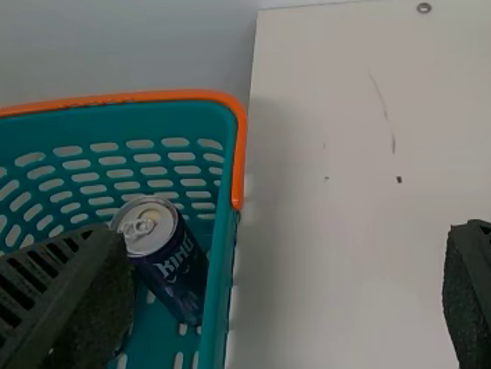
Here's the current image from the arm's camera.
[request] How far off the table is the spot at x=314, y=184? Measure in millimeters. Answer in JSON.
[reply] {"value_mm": 0}
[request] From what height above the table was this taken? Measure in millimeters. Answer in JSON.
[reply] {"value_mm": 362}
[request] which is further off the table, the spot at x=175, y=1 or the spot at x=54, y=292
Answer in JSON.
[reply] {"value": "spot at x=54, y=292"}
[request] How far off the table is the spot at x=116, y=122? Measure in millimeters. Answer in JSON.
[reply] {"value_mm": 19}
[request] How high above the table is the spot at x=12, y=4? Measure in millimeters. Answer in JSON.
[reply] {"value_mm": 34}
